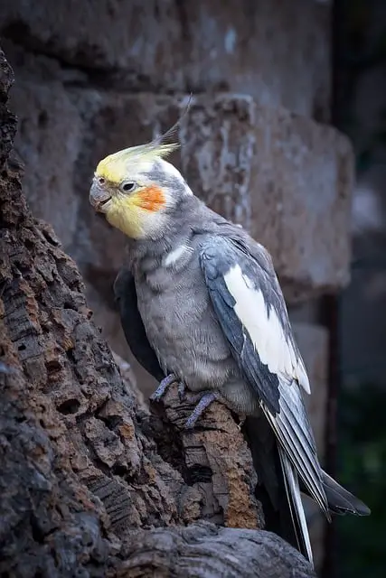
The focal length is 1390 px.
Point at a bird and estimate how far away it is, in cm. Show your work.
Position in the image: (212, 322)
Edge pixels: (118, 153), (328, 517)
Size in pixels = √((328 - 118)² + (517 - 153)²) = 420 px
Real size ≈ 25.5 cm
Depth = focal length × real size / size in pixels = 1390 × 25.5 / 420 = 84.4 cm
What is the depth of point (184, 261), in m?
0.845
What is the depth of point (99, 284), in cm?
96.5
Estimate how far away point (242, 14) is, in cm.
98.9
